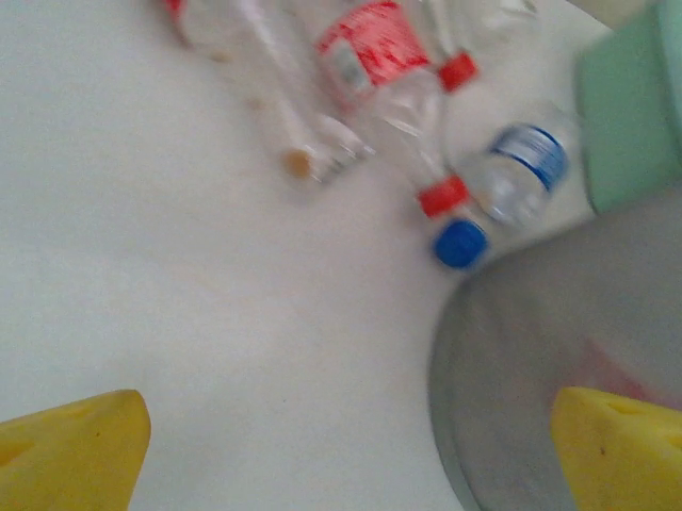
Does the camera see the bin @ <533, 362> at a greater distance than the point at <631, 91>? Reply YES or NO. NO.
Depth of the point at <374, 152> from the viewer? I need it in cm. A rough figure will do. 28
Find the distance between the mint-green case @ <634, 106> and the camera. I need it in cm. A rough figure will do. 37
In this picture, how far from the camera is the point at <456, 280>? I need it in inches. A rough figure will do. 12
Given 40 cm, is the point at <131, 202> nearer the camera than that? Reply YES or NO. YES.
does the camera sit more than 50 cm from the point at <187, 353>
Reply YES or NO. NO.
